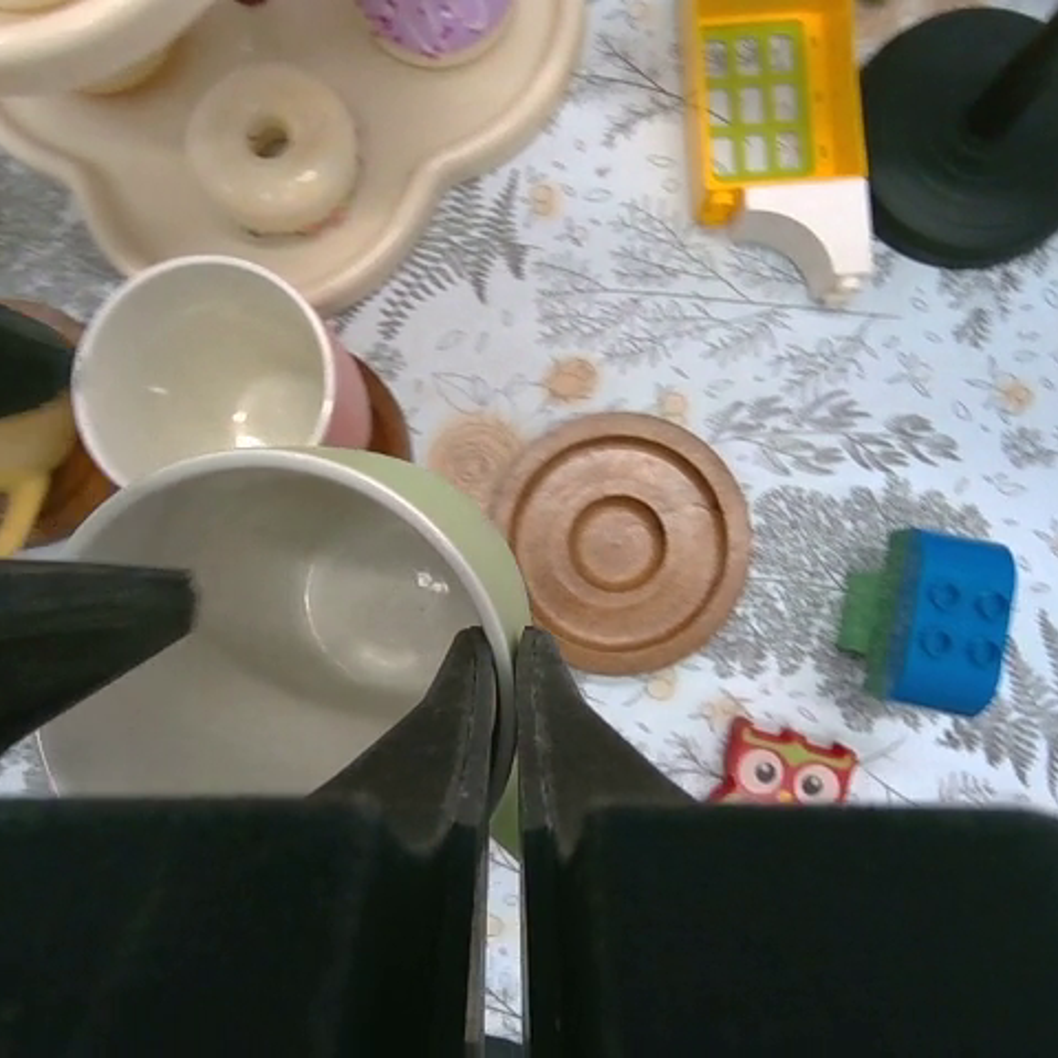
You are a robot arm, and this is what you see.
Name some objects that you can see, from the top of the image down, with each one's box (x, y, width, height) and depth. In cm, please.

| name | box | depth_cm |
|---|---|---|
| yellow toy window block | [681, 0, 185, 227] | 37.6 |
| toy donut | [82, 48, 88, 49] | 37.1 |
| toy donut | [185, 64, 174, 172] | 36.6 |
| pink cup | [71, 256, 302, 229] | 31.3 |
| brown wooden saucer | [355, 357, 57, 104] | 36.5 |
| brown wooden saucer | [492, 412, 260, 262] | 36.6 |
| blue toy block | [884, 529, 132, 187] | 28.7 |
| red owl toy | [710, 716, 147, 89] | 34.5 |

